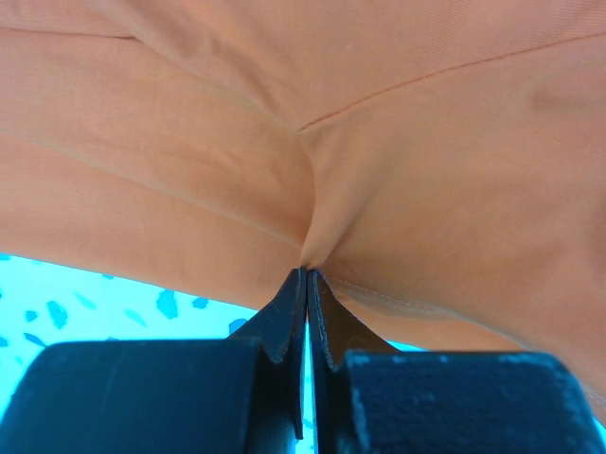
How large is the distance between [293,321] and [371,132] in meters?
0.072

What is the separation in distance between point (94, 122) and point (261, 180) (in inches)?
2.69

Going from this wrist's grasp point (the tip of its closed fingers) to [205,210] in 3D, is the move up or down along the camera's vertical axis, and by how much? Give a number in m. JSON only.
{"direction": "up", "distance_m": 0.027}

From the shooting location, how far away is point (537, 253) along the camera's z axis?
0.462 feet

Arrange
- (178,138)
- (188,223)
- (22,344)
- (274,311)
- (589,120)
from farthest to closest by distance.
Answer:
1. (22,344)
2. (188,223)
3. (178,138)
4. (589,120)
5. (274,311)

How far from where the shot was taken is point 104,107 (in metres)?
0.139

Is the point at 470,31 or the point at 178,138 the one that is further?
the point at 178,138

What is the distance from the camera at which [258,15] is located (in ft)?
0.379

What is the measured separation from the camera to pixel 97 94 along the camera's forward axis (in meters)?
0.137

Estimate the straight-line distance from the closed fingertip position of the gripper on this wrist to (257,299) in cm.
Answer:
3.7

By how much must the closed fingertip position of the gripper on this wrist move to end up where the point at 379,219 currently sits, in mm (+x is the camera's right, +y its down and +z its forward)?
(28, -23, -6)

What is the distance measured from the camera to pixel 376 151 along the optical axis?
13.0 centimetres

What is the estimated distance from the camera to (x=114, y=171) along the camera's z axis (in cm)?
15.3

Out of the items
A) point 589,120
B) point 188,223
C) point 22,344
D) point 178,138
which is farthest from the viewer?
point 22,344

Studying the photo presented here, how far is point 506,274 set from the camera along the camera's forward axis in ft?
0.477

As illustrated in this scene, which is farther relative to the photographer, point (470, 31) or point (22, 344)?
point (22, 344)

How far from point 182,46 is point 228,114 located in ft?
0.086

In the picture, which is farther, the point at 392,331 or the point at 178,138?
the point at 392,331

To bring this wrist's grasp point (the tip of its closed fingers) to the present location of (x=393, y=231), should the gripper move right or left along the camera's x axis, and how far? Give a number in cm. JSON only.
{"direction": "right", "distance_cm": 3.4}

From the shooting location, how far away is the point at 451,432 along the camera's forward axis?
2.9 centimetres

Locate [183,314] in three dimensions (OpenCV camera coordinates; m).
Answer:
(-0.066, 0.042, 0.192)

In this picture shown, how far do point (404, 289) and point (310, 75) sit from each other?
0.300 feet

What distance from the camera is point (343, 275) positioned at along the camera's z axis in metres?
0.157

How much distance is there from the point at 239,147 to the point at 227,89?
2.1 cm

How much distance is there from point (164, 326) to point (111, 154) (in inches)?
3.76

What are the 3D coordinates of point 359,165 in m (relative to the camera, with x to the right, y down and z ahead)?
(0.017, -0.024, 0.133)

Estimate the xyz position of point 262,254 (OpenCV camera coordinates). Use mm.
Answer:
(-21, 10, 163)
